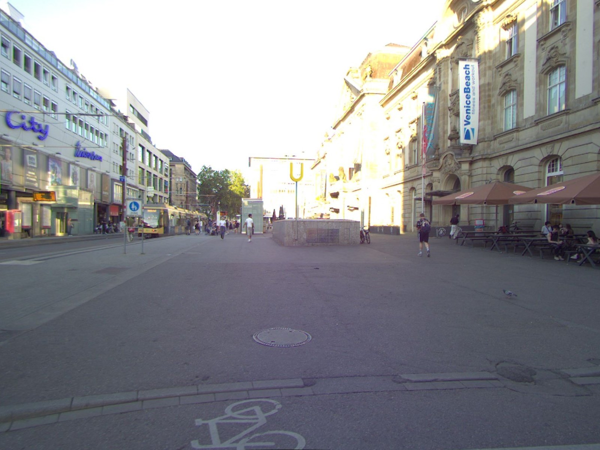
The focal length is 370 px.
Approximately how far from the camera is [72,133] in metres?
46.7

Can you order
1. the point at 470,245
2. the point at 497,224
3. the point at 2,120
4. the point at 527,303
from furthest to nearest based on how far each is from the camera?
the point at 2,120 → the point at 497,224 → the point at 470,245 → the point at 527,303

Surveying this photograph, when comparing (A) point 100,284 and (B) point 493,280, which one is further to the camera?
(B) point 493,280

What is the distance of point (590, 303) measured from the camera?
7155mm

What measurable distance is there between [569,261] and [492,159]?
586 inches

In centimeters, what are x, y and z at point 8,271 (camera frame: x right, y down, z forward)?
(-702, 108, 871)

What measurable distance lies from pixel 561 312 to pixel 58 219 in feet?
127

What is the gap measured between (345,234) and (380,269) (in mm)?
10300

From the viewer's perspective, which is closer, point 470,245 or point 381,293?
point 381,293

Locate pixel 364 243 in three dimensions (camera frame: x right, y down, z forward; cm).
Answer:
(341, 96, 1965)

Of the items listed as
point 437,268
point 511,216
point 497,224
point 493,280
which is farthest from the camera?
point 511,216

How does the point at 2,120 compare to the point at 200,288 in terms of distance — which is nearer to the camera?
the point at 200,288

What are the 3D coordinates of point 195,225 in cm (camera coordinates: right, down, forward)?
(-1126, 10, 3947)

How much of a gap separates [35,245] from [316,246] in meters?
16.7

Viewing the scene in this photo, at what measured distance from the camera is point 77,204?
34.2 m

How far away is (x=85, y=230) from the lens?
3568cm

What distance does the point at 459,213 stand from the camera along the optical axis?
28581 mm

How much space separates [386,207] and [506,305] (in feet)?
138

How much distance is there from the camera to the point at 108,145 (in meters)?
58.3

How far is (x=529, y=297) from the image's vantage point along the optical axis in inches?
294

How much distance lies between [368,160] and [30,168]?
38.5m

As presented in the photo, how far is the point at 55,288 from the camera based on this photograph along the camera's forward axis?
285 inches

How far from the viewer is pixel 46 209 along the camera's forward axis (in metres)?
30.0
